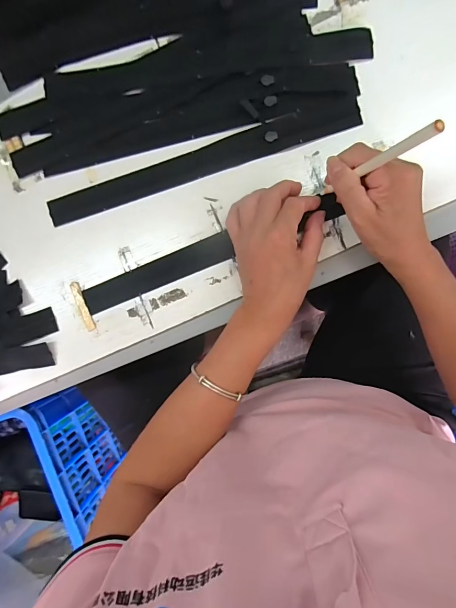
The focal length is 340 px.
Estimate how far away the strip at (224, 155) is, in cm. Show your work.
Edges: (49, 213), (359, 108)
Physical size ≈ 35.4 cm
Apparent size = √((359 − 49)² + (213 − 108)²) = 327 px
Depth = focal length × physical size / apparent size = 340 × 35.4 / 327 = 36.8 cm
